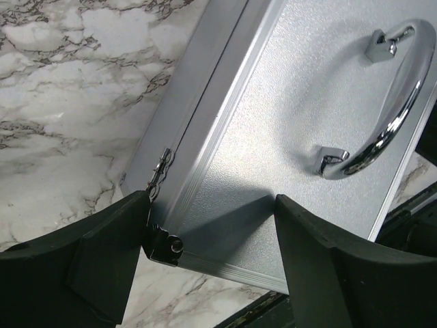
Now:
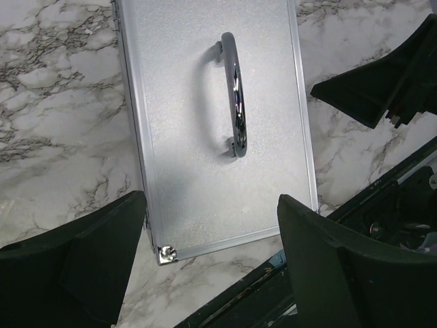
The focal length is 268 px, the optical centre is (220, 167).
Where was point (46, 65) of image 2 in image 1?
[47, 19]
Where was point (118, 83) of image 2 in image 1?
[144, 62]
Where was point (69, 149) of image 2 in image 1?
[69, 142]
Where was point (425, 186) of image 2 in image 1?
[434, 220]
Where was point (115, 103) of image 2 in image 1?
[137, 88]
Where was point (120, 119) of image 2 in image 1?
[140, 111]
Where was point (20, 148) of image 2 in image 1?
[0, 134]
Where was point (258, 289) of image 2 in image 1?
[261, 316]
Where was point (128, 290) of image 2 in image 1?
[124, 315]
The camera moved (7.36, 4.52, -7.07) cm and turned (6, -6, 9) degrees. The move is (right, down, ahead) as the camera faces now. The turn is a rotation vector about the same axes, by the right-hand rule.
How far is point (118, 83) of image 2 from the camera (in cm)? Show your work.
In image 1: (144, 62)
Lens distortion: small
Corrected for the turn = (144, 62) rotated by (-6, 6, -9) degrees = (163, 105)
Parallax in x = 163 − 118 = 45 px
Pixels from centre = 163 − 220 = -57 px
Depth = (focal length × move right − pixels from centre × move ahead) ÷ parallax = (268 × 7.36 − (-57) × (-7.07)) ÷ 45 = (1972.48 − 402.99) ÷ 45 = 1569.49 ÷ 45 = 34.9 cm
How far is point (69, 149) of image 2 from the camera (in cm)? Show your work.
In image 1: (69, 142)
Lens distortion: small
Corrected for the turn = (69, 142) rotated by (-6, 6, -9) degrees = (104, 191)
Parallax in y = 191 − 149 = 42 px
Pixels from centre = 191 − 167 = 24 px
Depth = (focal length × move down − pixels from centre × move ahead) ÷ parallax = (268 × 4.52 − 24 × (-7.07)) ÷ 42 = (1211.36 − (-169.68)) ÷ 42 = 1381.04 ÷ 42 = 32.9 cm
